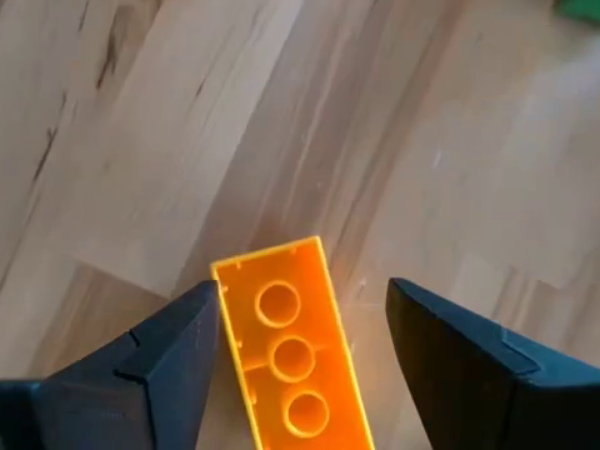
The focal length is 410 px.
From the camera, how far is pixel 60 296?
125 millimetres

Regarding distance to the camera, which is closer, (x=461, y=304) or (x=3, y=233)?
(x=3, y=233)

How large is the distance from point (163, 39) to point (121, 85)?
21 millimetres

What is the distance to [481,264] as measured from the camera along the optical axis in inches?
5.85

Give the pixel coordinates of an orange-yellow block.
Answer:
(293, 350)

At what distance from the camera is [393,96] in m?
0.147

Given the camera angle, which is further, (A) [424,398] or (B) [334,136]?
(B) [334,136]

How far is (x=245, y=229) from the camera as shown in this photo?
13.6 centimetres

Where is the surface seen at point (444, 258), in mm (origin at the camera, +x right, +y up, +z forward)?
(50, -12, 147)

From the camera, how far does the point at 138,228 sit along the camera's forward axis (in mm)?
130

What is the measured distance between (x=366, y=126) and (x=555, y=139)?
71 millimetres

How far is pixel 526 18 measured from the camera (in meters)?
0.157

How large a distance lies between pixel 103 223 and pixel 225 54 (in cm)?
7.1

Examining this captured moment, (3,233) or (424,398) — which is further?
(3,233)

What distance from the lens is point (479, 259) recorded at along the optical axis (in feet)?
0.487

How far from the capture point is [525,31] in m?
0.157

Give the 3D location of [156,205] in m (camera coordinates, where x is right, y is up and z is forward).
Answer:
(-0.048, 0.006, 0.132)

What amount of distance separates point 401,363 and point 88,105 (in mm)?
124
